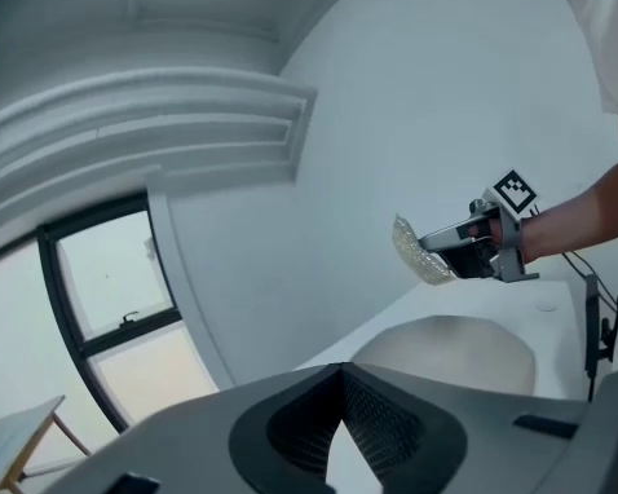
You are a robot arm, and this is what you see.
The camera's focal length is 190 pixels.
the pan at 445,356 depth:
1.0 feet.
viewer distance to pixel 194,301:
3.7 feet.
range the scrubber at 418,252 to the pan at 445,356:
0.9 feet.
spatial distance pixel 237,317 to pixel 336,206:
3.3 feet.
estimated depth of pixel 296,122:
4.7 feet.
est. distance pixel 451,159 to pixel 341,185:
2.2 feet.
